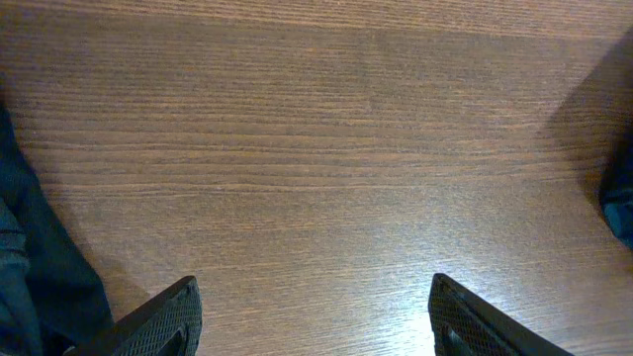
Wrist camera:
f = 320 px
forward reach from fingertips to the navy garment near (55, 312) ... 5.0 centimetres
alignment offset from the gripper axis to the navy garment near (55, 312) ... 13.9 centimetres to the left, 6.7 centimetres down
